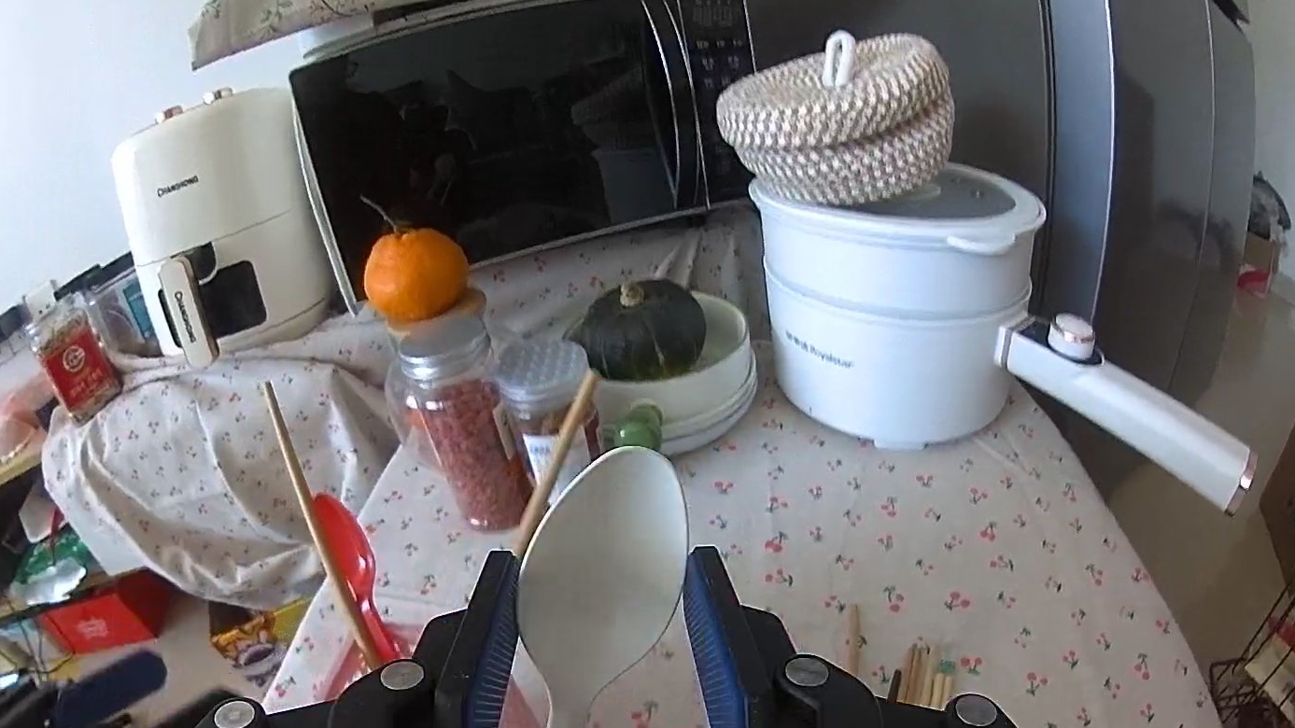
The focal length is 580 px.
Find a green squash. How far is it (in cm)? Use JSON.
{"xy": [646, 329], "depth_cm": 41.5}
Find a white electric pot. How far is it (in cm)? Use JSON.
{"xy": [906, 380], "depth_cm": 35.8}
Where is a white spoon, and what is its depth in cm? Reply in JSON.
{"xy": [604, 603], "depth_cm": 12.1}
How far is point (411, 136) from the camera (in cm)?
45.0
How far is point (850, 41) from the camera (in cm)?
30.8
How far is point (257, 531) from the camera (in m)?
0.573
